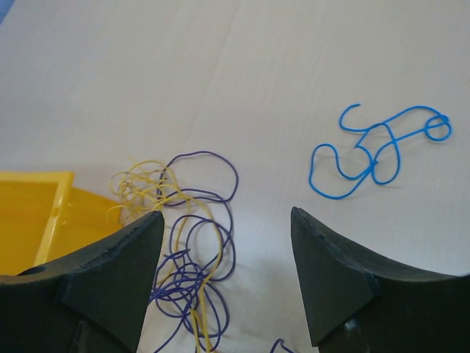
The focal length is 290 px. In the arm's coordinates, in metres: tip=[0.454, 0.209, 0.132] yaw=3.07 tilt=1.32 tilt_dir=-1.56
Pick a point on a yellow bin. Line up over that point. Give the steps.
Yellow bin: pixel (51, 218)
Spot straight below the gripper: (272, 252)
Offset right in the picture ≈ -0.157 m
Offset up in the picture ≈ 0.023 m
Picture right, in the arm's axes = (cos(yaw), sin(yaw)) = (cos(3.07), sin(3.07)) = (-0.997, 0.072)
Picture up, in the arm's axes = (-sin(yaw), cos(yaw)) = (-0.072, -0.997)
Move = offset right × picture right + offset up × picture up = -0.157 × (-0.997, 0.072) + 0.023 × (-0.072, -0.997) = (0.155, -0.034) m
New position = tip + move = (0.454, 0.209) + (0.155, -0.034) = (0.609, 0.175) m
Distance to move = √(0.155² + (-0.034)²) = 0.159 m
Already lined up (within 0.02 m)? 0.159 ≥ 0.02, so no
